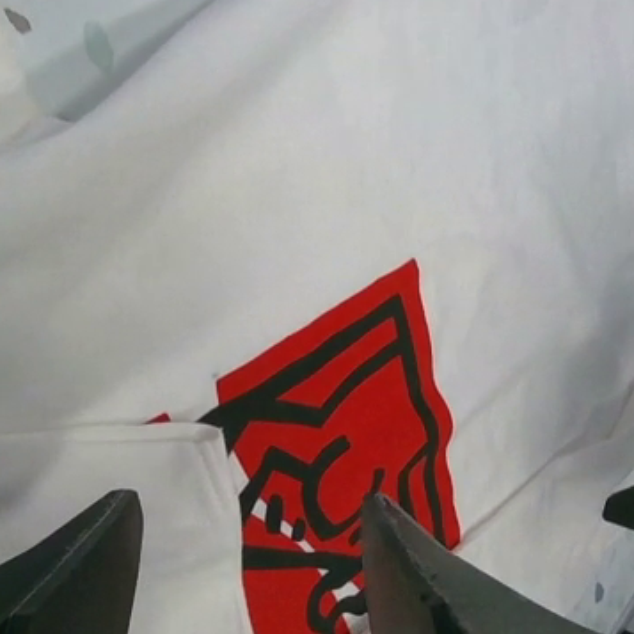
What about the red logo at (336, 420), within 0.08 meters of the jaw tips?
no
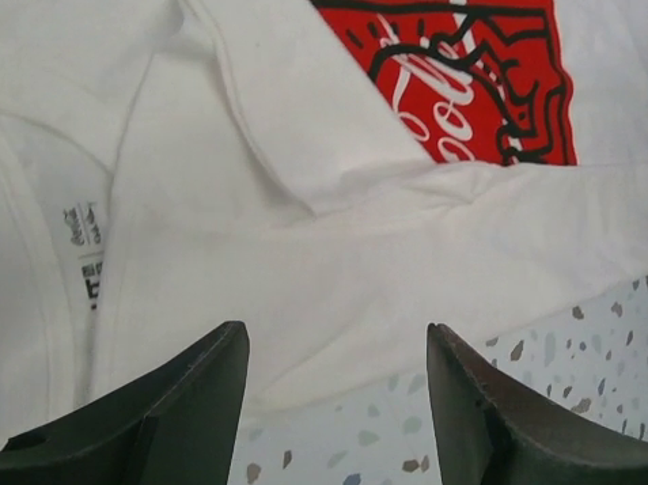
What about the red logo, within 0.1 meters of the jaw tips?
no
